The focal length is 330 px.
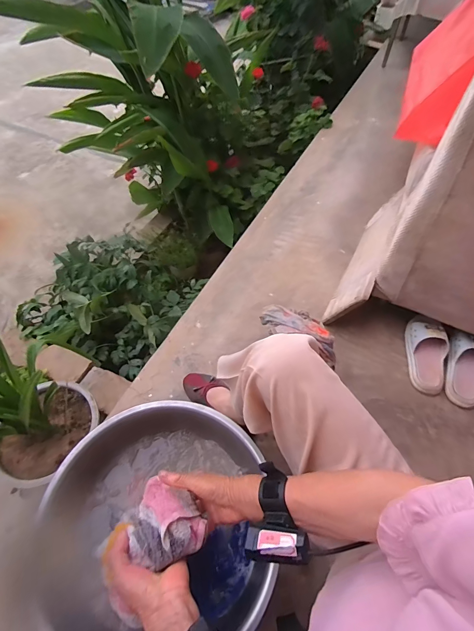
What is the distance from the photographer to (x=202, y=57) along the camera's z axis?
1226 millimetres

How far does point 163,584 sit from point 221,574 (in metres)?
0.18

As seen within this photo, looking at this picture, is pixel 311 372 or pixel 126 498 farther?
pixel 126 498

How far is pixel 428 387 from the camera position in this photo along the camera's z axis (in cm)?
86.4

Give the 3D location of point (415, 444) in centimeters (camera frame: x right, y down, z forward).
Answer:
(43.7, 31.6, 80.5)

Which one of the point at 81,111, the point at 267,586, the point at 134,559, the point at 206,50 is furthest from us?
the point at 81,111

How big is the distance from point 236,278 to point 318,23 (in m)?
1.51

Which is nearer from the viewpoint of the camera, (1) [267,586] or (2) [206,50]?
(1) [267,586]

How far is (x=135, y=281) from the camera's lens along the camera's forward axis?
1286 mm

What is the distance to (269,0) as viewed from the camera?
191.1 centimetres

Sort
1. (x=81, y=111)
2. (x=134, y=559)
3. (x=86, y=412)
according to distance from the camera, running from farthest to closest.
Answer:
1. (x=81, y=111)
2. (x=86, y=412)
3. (x=134, y=559)

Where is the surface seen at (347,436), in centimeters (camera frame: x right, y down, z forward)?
(13.7, 15.1, 40.8)

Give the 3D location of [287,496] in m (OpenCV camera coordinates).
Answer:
(0.059, 0.213, 0.386)

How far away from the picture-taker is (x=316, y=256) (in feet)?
3.84

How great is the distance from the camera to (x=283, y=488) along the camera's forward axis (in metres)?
0.39

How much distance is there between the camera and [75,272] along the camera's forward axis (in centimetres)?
134.0

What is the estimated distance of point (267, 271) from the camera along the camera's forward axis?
111.1cm

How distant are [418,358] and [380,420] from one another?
8.01 inches

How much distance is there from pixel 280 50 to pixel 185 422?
7.635 ft

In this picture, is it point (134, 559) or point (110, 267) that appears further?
point (110, 267)

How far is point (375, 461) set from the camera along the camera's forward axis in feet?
1.34

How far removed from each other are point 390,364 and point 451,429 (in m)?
0.21

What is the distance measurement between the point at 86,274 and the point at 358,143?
1349 mm
